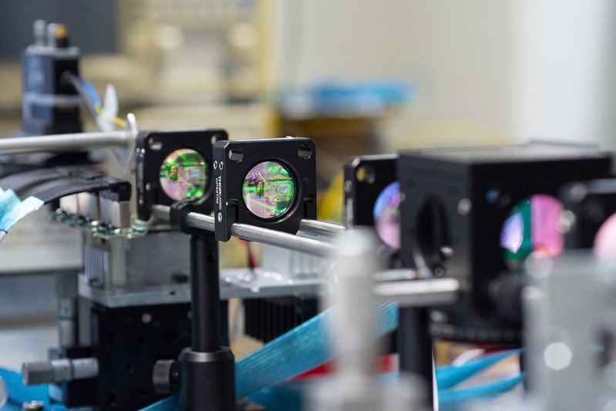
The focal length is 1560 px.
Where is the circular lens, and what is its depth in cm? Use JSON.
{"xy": [532, 230], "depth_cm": 54.7}
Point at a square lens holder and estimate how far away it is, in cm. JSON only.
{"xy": [478, 220], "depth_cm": 52.7}
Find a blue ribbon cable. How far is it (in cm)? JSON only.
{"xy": [469, 368], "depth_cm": 80.2}
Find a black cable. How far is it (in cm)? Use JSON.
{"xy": [81, 92], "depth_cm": 90.5}
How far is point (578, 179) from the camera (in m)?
0.543
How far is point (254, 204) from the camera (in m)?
0.656
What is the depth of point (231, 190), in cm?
64.8
